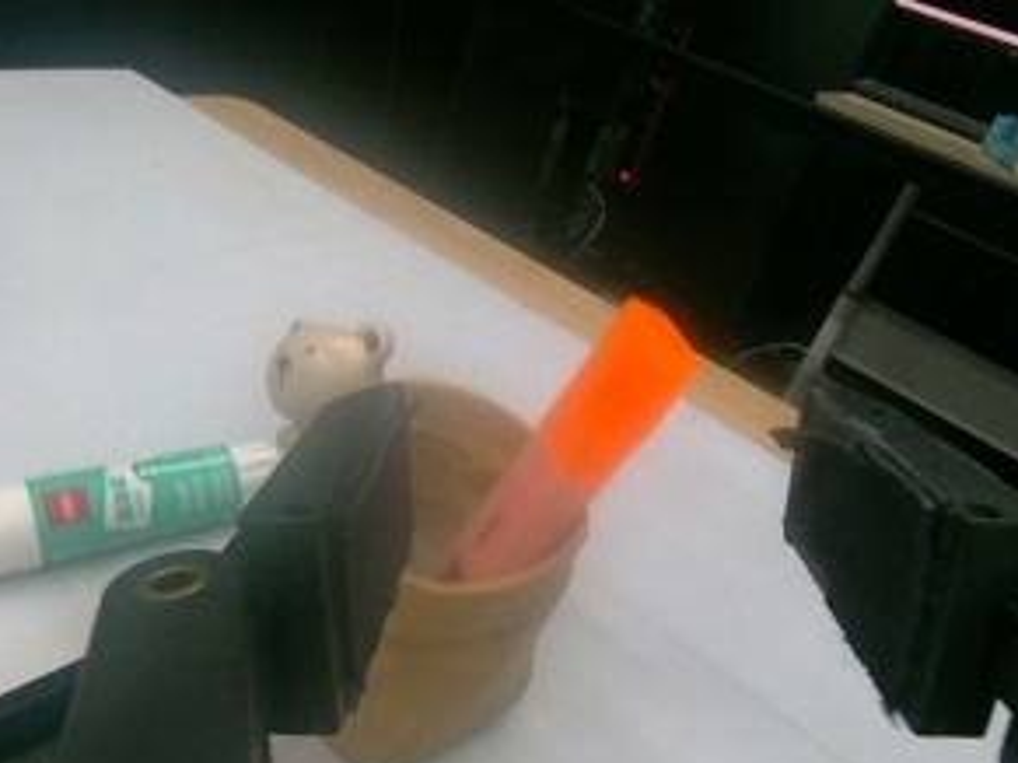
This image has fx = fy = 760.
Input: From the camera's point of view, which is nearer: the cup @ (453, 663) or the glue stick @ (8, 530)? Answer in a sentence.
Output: Measured from the camera, the closer of the cup @ (453, 663) and the glue stick @ (8, 530) is the cup.
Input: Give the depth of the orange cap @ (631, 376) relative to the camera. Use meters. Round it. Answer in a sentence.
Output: In camera coordinates, the orange cap @ (631, 376) has a depth of 0.16 meters.
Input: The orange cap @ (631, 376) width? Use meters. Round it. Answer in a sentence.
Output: To grasp the orange cap @ (631, 376), the gripper must open about 0.02 meters.
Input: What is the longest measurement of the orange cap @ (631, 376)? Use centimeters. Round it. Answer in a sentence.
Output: Along its longest axis, the orange cap @ (631, 376) measures 4 centimeters.
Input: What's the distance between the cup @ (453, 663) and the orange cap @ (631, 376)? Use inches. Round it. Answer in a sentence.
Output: The estimated distance from the orange cap @ (631, 376) to the cup @ (453, 663) is 3 inches.
